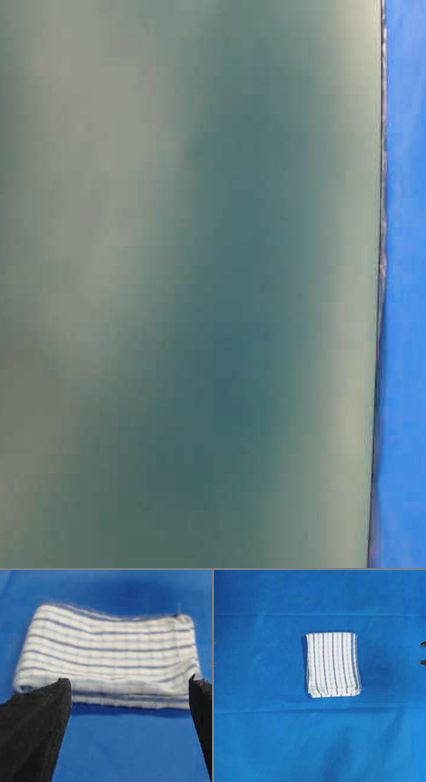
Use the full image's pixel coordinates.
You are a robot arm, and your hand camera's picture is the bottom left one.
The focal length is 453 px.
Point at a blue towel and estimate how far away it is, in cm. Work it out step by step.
Position in the image: (109, 657)
Opposite edges: (21, 649), (198, 664)
Size in the image = √((198 − 21)² + (664 − 649)²) = 178 px
Physical size ≈ 18.1 cm
Depth = focal length × physical size ÷ size in the image = 453 × 18.1 ÷ 178 = 46.1 cm
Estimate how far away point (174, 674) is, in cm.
45.9
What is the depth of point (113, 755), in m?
0.401
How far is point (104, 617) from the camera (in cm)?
54.1
